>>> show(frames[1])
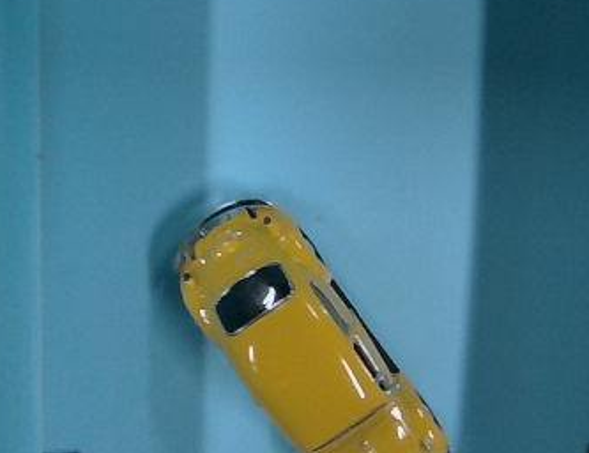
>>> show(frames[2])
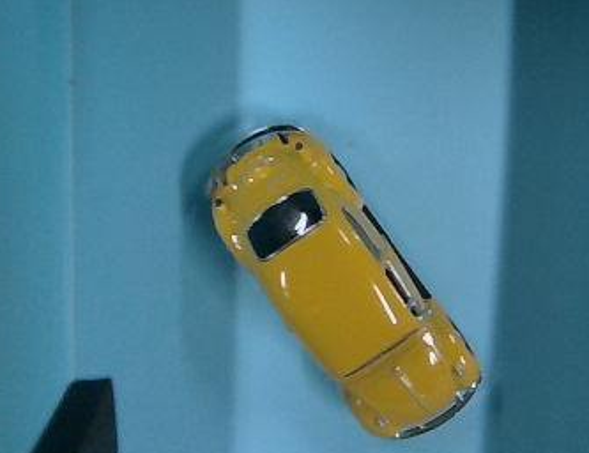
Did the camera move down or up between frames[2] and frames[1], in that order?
up
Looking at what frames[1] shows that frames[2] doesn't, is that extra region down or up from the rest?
up
